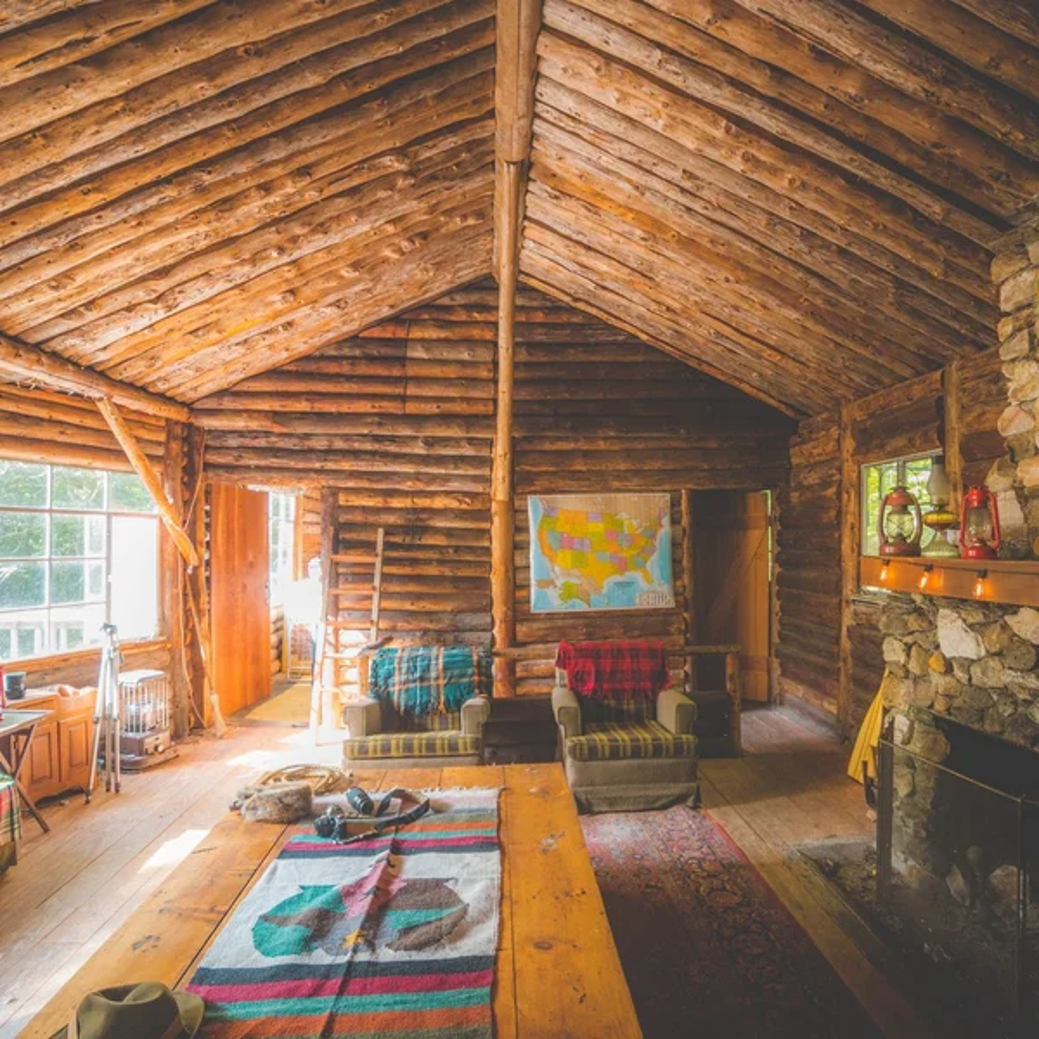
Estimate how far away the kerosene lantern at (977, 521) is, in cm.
327.5
